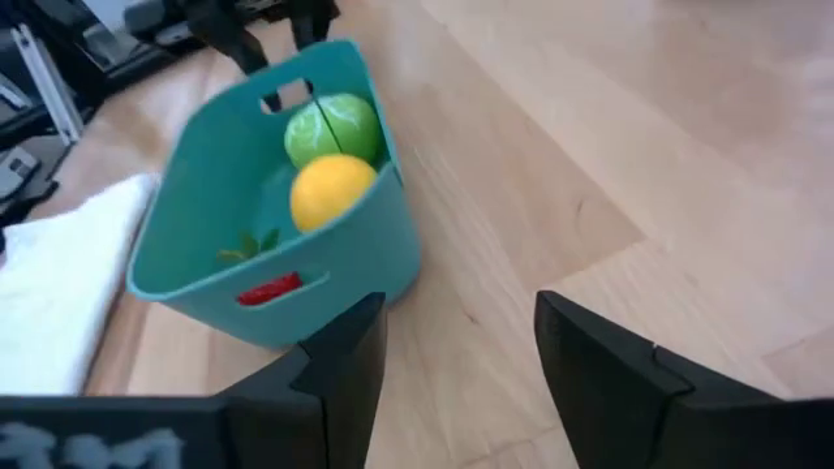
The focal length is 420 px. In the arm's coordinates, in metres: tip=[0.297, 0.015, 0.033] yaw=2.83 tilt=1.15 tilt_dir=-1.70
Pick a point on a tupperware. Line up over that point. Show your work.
Tupperware: pixel (209, 196)
Spot straight below the gripper: (507, 381)
Error right in the image ≈ -0.127 m
Error up in the image ≈ 0.097 m
Image right, in the arm's axes = (cos(yaw), sin(yaw)) = (cos(2.83), sin(2.83)) = (-0.952, 0.307)
Image up, in the arm's axes = (-sin(yaw), cos(yaw)) = (-0.307, -0.952)
Move = error right × image right + error up × image up = -0.127 × (-0.952, 0.307) + 0.097 × (-0.307, -0.952) = (0.091, -0.131) m
Goal = tip + move = (0.297, 0.015) + (0.091, -0.131) = (0.388, -0.116) m
Length of the move = √(0.091² + (-0.131)²) = 0.160 m
Already lined up (within 0.02 m)? 0.160 ≥ 0.02, so no
